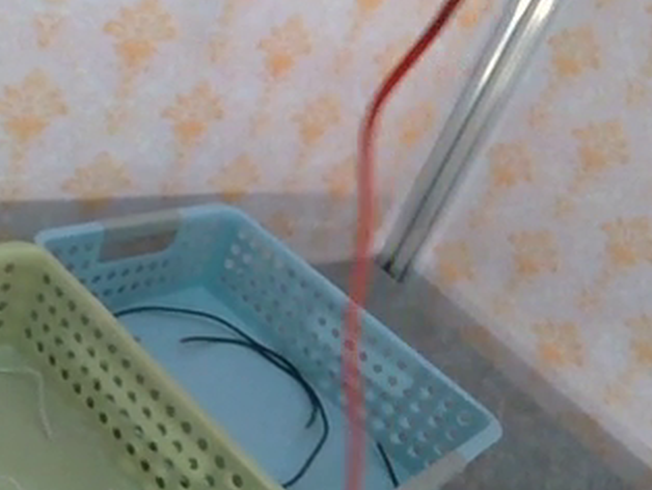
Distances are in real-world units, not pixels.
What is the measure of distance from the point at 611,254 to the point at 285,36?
380mm

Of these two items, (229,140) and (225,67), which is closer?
(225,67)

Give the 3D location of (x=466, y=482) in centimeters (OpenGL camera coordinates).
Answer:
(10.8, -18.6, -65.0)

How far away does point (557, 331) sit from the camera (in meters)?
0.854

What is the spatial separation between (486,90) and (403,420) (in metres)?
0.386

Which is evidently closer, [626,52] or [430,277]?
[626,52]

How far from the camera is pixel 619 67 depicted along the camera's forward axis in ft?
2.620

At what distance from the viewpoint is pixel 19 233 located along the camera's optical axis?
58.9 centimetres

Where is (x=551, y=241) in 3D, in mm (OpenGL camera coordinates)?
(221, 2, -852)

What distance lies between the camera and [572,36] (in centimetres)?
82.4

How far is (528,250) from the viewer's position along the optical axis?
2.853 feet

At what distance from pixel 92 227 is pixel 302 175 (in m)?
0.251

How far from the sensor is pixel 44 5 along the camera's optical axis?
0.502m

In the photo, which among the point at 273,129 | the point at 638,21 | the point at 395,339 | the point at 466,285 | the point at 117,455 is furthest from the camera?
the point at 466,285

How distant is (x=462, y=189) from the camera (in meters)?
0.914

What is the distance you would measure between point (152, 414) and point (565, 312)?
50.1 cm

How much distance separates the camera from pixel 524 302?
0.877 m

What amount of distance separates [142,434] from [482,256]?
1.675 ft

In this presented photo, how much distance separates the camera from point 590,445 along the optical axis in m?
0.774

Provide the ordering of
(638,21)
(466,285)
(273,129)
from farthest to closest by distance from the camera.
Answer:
1. (466,285)
2. (638,21)
3. (273,129)

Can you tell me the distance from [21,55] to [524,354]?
59.4 centimetres

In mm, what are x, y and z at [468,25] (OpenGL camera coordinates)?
(133, 208, -813)
